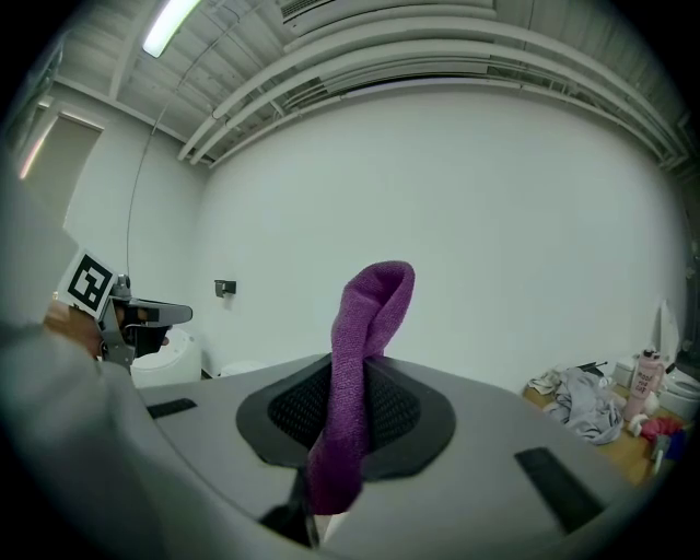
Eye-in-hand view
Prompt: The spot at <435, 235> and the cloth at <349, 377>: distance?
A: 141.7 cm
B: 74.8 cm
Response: B

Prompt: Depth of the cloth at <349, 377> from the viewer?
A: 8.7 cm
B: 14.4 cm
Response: A

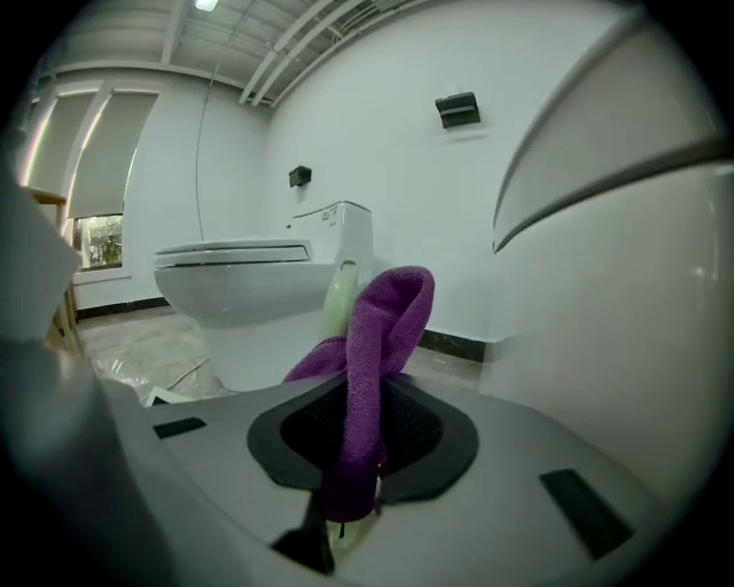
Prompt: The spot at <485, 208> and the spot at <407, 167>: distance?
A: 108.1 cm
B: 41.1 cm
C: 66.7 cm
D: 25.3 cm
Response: B

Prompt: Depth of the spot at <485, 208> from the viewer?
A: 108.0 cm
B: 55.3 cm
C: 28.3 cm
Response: B

